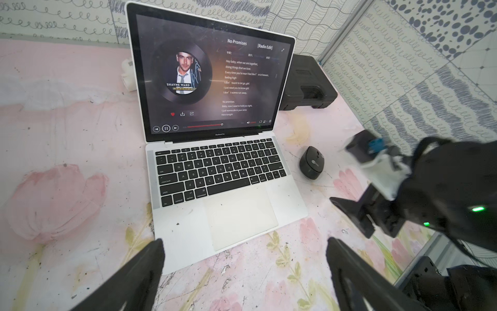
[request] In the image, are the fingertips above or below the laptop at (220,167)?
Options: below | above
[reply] below
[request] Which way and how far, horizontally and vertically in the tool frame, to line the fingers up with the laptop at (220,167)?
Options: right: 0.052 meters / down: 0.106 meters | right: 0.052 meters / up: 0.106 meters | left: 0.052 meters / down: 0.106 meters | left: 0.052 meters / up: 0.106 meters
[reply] left: 0.052 meters / down: 0.106 meters
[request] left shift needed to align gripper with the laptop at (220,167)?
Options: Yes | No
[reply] Yes
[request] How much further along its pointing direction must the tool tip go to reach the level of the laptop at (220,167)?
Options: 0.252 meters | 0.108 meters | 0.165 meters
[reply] 0.252 meters
